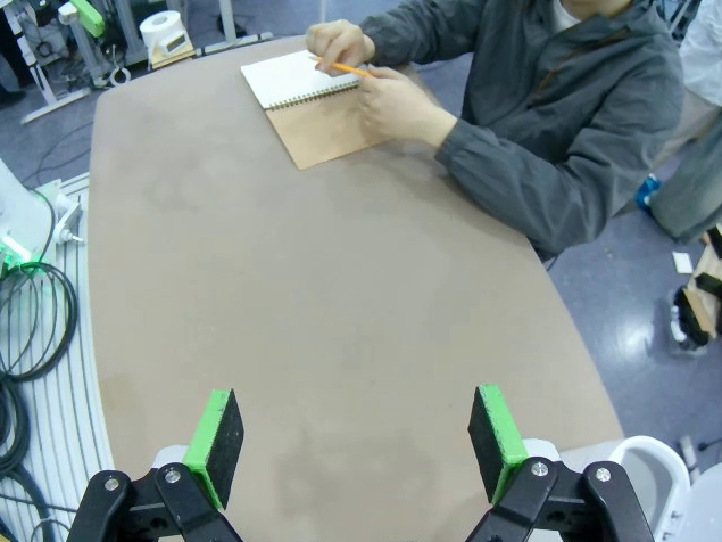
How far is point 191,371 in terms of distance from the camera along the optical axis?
1.428 feet

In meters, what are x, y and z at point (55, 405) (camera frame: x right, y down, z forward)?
(-0.503, 0.217, 0.519)

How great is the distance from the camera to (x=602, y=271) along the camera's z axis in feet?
5.258

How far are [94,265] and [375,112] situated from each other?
43.7cm

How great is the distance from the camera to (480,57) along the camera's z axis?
0.629 metres

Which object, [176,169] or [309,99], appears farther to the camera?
[309,99]

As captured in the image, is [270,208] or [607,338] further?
[607,338]

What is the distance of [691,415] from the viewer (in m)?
1.326

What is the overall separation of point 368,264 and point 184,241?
0.243 m

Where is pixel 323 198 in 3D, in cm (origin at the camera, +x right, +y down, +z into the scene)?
(-5.1, -9.8, 55.4)

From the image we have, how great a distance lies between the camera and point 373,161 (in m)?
0.590

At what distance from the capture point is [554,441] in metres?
0.423

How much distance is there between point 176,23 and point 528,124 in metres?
1.728

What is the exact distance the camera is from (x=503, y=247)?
53.8cm

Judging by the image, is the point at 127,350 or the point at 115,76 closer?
the point at 127,350

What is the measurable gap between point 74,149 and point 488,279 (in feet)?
7.049

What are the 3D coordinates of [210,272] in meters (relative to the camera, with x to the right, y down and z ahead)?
(-0.187, 0.001, 0.492)

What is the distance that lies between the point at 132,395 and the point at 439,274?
0.402m

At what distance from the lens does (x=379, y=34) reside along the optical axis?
62.2cm

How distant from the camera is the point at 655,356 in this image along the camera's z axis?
143.9 cm

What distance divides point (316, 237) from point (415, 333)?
0.174 meters

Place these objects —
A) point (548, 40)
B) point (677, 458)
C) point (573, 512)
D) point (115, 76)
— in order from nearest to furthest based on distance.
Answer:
point (573, 512), point (677, 458), point (548, 40), point (115, 76)

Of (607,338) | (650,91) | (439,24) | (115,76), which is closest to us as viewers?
(650,91)
